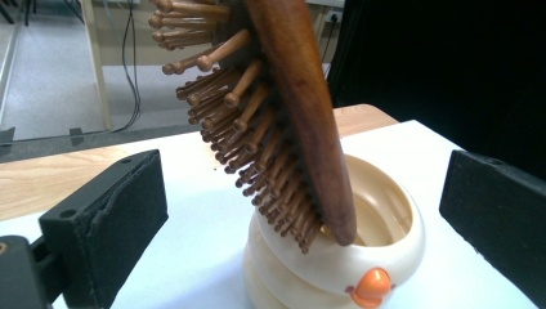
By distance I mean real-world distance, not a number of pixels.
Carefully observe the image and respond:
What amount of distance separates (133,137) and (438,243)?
4.690 ft

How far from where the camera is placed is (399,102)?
1.169 m

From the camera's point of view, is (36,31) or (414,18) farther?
(36,31)

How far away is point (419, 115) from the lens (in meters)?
1.111

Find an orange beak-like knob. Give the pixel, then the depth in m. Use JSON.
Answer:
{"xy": [371, 286], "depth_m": 0.129}

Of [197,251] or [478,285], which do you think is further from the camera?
[478,285]

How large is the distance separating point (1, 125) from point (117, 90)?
543 mm

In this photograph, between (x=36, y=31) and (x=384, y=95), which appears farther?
(x=36, y=31)

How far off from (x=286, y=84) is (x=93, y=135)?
1.561 m

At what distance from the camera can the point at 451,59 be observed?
0.963 meters

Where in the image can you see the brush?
[283, 110]

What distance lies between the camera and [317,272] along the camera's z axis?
137 mm

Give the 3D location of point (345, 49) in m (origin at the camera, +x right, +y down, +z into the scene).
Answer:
(0.344, -0.498, 1.321)

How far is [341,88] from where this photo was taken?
1402mm

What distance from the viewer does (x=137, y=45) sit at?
1.225 metres

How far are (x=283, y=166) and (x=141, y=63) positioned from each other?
1.397 m

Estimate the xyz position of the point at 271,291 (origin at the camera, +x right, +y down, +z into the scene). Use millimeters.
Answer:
(-1, 85, 173)

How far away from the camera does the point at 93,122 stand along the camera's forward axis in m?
1.456

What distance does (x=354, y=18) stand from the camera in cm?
124.4
